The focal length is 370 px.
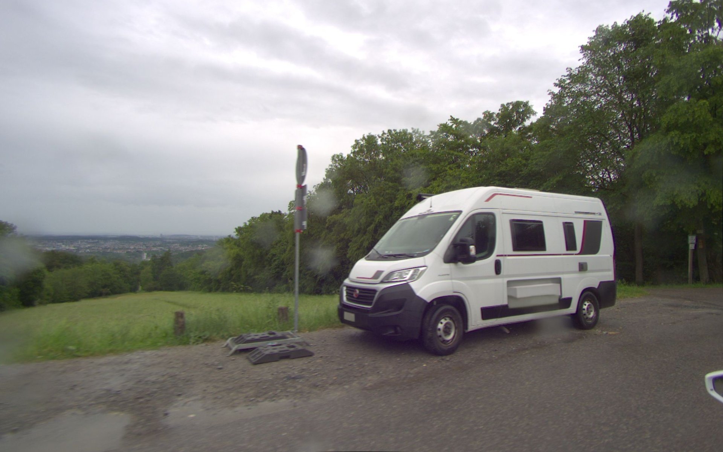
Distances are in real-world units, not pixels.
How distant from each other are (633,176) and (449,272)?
19392 millimetres

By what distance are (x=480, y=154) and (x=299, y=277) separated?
135 ft

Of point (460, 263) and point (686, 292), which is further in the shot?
point (686, 292)

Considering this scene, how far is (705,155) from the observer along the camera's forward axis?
60.0 ft

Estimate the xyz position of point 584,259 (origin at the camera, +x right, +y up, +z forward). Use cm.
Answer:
(409, -55, 687)

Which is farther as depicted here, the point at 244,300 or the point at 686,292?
the point at 244,300

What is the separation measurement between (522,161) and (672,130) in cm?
1143

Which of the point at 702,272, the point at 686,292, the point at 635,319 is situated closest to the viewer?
the point at 635,319

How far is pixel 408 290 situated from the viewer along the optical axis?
496 centimetres

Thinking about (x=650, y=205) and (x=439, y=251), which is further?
(x=650, y=205)

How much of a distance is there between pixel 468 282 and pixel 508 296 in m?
0.88

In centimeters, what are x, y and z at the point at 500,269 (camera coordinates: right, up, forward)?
(210, -61, 574)

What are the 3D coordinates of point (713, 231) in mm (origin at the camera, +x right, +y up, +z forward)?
(18231, -159, 19344)

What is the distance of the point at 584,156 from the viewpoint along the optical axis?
23.7m

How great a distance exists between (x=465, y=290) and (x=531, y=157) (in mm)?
24092

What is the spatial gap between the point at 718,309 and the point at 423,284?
7905mm

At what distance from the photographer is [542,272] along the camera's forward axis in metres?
6.21

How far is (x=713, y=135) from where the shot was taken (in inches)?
594

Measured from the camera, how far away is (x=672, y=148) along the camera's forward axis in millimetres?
15702

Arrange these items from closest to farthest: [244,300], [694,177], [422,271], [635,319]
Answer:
1. [422,271]
2. [635,319]
3. [694,177]
4. [244,300]

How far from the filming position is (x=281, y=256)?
64.8m

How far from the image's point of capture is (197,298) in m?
53.9

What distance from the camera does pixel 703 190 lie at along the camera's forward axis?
15543mm
